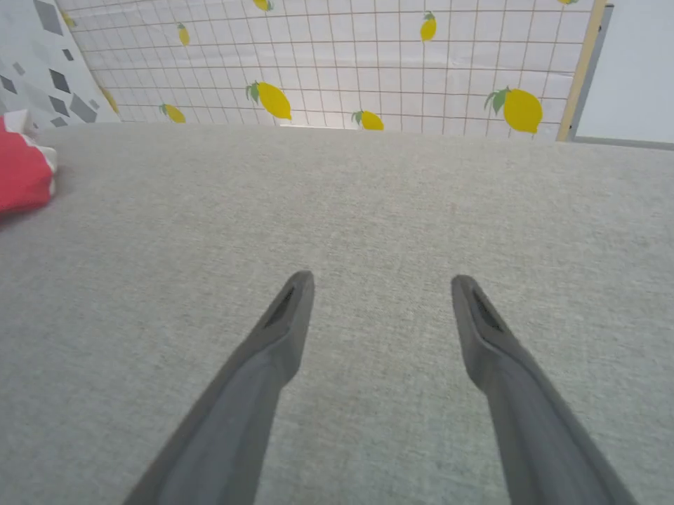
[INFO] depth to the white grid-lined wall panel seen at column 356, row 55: 66.3 cm
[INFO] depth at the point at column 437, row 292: 15.7 cm
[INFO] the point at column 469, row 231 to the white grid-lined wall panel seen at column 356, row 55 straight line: 60.5 cm
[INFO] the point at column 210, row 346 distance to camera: 15.2 cm
